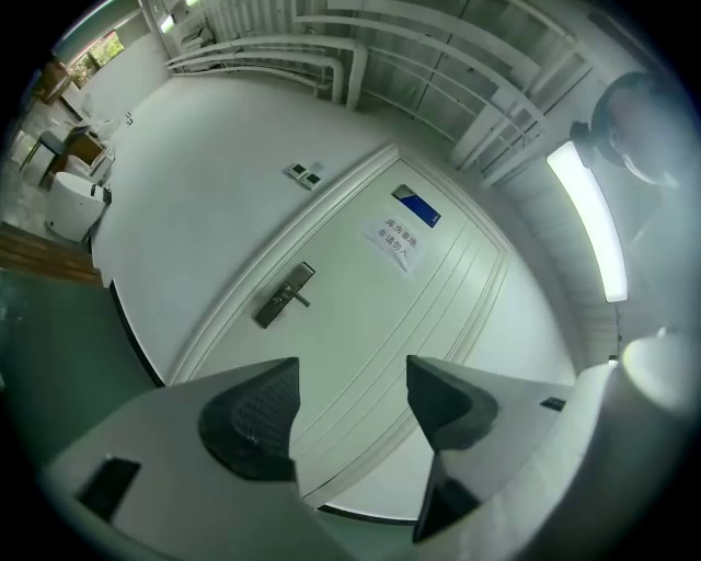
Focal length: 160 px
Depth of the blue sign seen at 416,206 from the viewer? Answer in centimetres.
It's about 82.1cm away.
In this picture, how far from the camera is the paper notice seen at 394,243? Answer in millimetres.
I'd say 772mm.
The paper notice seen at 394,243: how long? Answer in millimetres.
My estimate is 284mm.
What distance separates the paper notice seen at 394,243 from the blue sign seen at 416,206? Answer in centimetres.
The distance is about 27.0cm.
